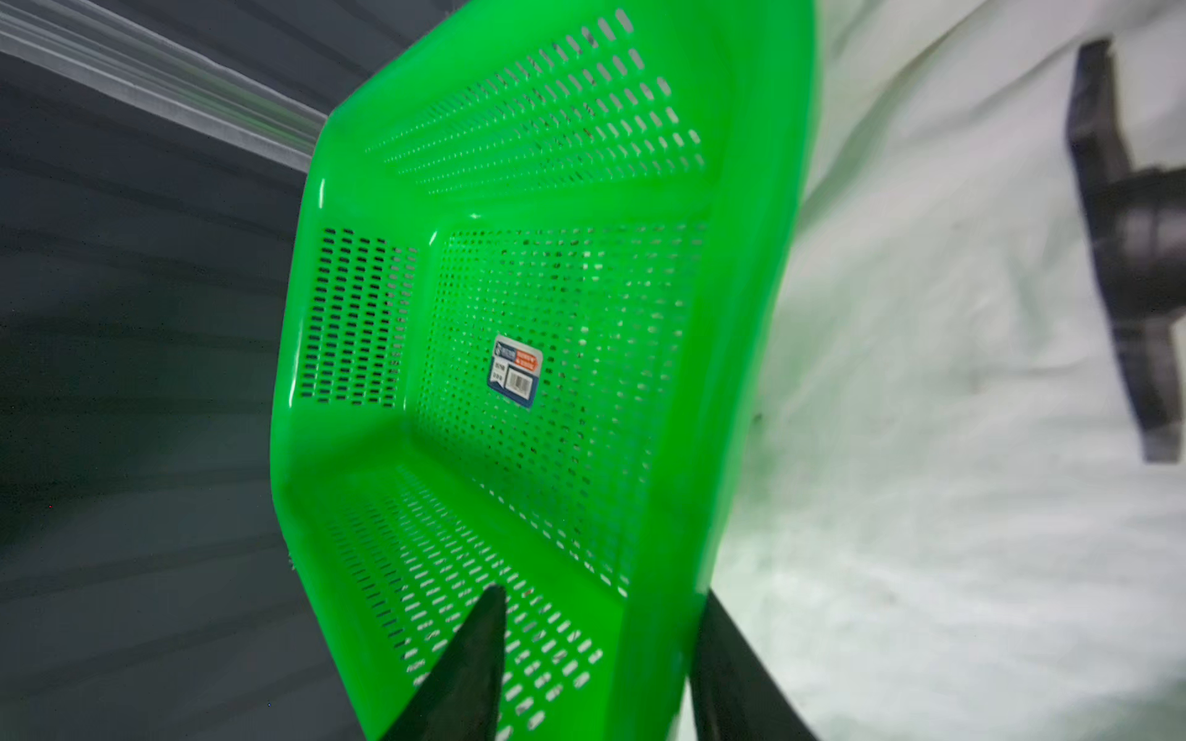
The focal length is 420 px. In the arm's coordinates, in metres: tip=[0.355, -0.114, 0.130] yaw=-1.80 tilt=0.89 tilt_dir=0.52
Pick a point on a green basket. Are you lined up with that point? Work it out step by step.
Green basket: at (578, 289)
Going straight down, the gripper lands at: (760, 524)
Error right in the picture ≈ -0.071 m
Error up in the picture ≈ 0.106 m
Picture right, in the arm's axes = (cos(yaw), sin(yaw)) = (cos(-1.80), sin(-1.80)) = (-0.227, -0.974)
Picture up, in the arm's axes = (-sin(yaw), cos(yaw)) = (0.974, -0.227)
Move = error right × picture right + error up × picture up = -0.071 × (-0.227, -0.974) + 0.106 × (0.974, -0.227) = (0.119, 0.045) m
Goal = tip + move = (0.355, -0.114) + (0.119, 0.045) = (0.474, -0.069) m
Length of the move = √(0.119² + 0.045²) = 0.127 m
Lined up (within 0.02 m)? 0.127 ≥ 0.02, so no
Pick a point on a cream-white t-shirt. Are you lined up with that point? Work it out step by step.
Cream-white t-shirt: at (930, 449)
Going straight down, the gripper lands at: (760, 524)
Error right in the picture ≈ 0.062 m
Error up in the picture ≈ 0.031 m
Picture right, in the arm's axes = (cos(yaw), sin(yaw)) = (cos(-1.80), sin(-1.80)) = (-0.227, -0.974)
Picture up, in the arm's axes = (-sin(yaw), cos(yaw)) = (0.974, -0.227)
Move = error right × picture right + error up × picture up = 0.062 × (-0.227, -0.974) + 0.031 × (0.974, -0.227) = (0.016, -0.067) m
Goal = tip + move = (0.355, -0.114) + (0.016, -0.067) = (0.371, -0.181) m
Length of the move = √(0.016² + (-0.067)²) = 0.069 m
Lined up (within 0.02 m)? 0.069 ≥ 0.02, so no
